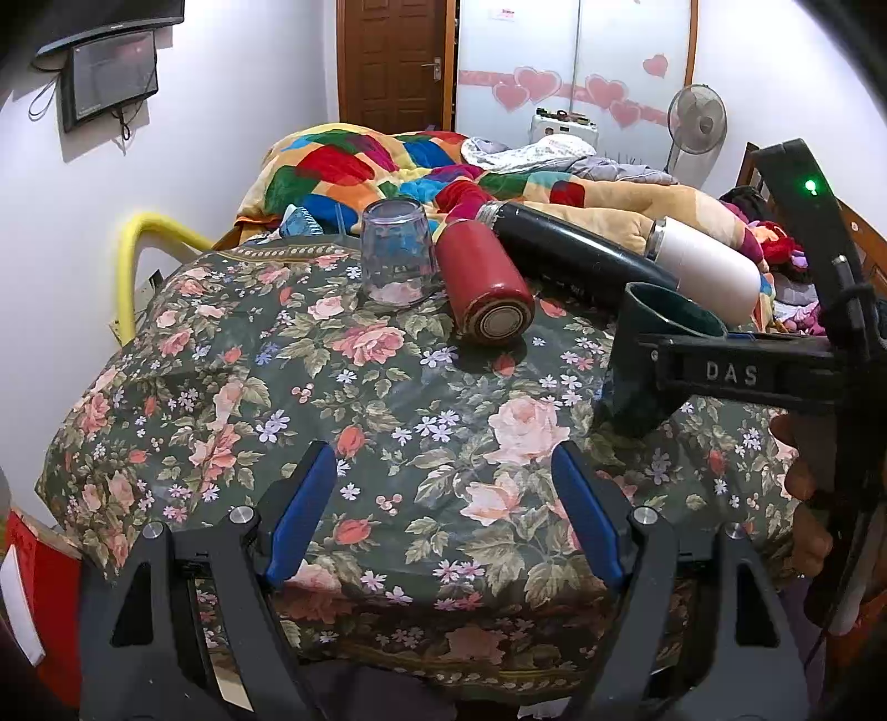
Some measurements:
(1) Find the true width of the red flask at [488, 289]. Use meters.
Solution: 0.056 m
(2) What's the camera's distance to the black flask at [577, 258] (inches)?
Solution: 10.9 in
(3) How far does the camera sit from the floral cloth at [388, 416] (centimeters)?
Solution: 22.7 cm
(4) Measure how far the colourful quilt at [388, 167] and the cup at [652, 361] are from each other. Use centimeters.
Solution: 80.8 cm
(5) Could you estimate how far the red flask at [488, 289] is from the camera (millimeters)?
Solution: 229 mm
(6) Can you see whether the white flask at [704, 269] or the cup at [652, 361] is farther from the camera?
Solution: the white flask
